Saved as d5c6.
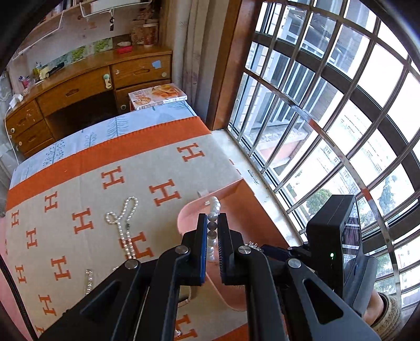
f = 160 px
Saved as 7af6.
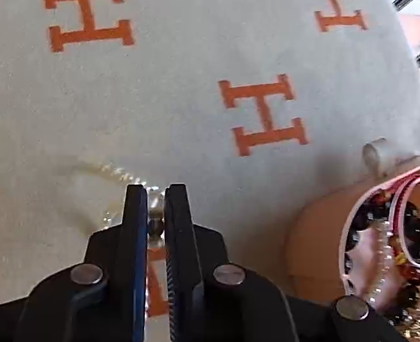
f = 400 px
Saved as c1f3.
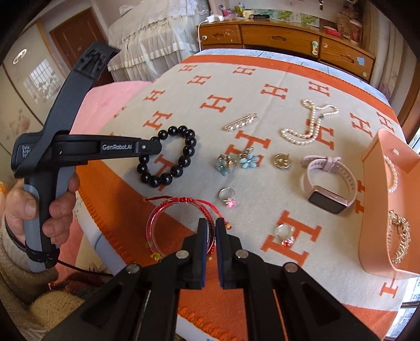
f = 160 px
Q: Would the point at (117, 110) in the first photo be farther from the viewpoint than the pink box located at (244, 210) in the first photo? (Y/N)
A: Y
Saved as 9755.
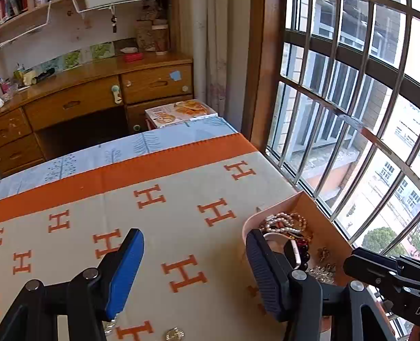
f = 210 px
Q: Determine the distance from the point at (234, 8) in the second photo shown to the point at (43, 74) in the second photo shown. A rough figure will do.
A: Roughly 12 cm in a straight line.
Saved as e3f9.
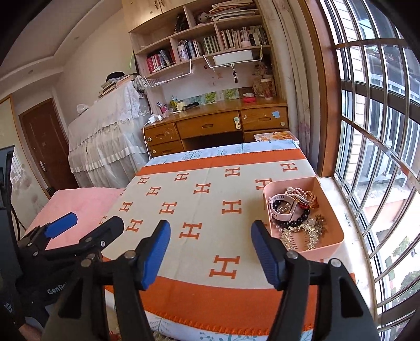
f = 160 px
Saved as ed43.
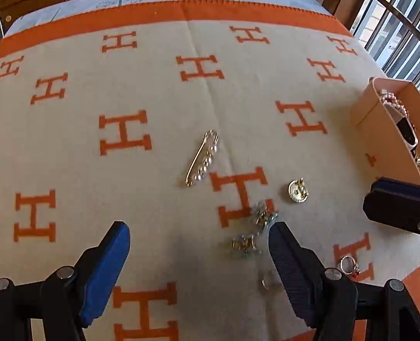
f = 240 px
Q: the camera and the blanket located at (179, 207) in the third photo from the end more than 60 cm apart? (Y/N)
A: N
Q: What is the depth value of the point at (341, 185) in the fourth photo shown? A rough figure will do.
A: Roughly 63 cm.
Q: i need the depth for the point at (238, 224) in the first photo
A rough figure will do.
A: It's roughly 27 cm from the lens.
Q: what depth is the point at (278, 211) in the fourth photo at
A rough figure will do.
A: Somewhere near 30 cm.
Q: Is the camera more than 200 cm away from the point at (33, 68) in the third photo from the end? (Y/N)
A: N
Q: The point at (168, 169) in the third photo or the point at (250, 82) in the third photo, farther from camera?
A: I think the point at (250, 82) in the third photo.
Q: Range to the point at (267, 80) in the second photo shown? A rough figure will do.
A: Depth: 23 cm.
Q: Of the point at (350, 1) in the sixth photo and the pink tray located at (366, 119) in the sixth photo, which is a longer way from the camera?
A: The point at (350, 1) in the sixth photo is more distant.
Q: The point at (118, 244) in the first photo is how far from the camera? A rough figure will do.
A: The depth is 22 cm.
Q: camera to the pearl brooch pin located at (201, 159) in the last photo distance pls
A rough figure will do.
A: 19 cm.
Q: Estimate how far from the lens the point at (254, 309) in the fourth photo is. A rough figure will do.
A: The point at (254, 309) in the fourth photo sits about 21 cm away.
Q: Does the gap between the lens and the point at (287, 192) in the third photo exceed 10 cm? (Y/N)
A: Y
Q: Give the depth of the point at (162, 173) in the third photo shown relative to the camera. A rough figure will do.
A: Approximately 20 cm.
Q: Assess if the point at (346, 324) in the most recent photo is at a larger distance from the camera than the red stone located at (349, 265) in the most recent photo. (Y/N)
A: N
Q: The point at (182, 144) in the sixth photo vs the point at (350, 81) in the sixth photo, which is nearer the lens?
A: The point at (182, 144) in the sixth photo is nearer.
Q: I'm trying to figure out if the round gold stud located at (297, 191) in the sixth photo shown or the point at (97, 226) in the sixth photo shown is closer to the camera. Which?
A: Should be the point at (97, 226) in the sixth photo shown.
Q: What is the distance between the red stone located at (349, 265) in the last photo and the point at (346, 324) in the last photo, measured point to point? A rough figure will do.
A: It's about 14 cm.
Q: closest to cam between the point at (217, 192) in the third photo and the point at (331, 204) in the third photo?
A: The closer one is the point at (331, 204) in the third photo.
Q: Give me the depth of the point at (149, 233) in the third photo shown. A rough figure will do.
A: Depth: 14 cm.
